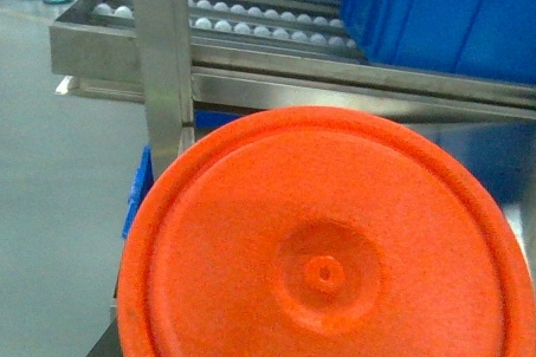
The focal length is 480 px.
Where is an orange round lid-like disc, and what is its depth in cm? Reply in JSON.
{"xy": [325, 289], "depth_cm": 6.4}
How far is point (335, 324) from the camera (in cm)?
6.4
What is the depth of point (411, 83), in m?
0.712
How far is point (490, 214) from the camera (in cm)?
6.4
